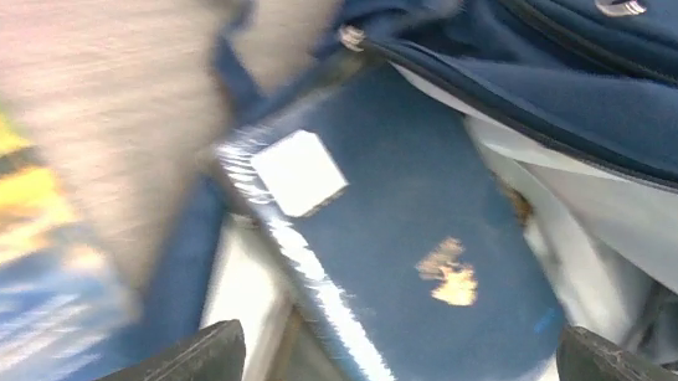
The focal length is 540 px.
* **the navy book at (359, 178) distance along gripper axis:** 140 mm.
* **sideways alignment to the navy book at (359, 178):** Left 23 mm.
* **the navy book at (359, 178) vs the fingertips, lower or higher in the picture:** Higher.
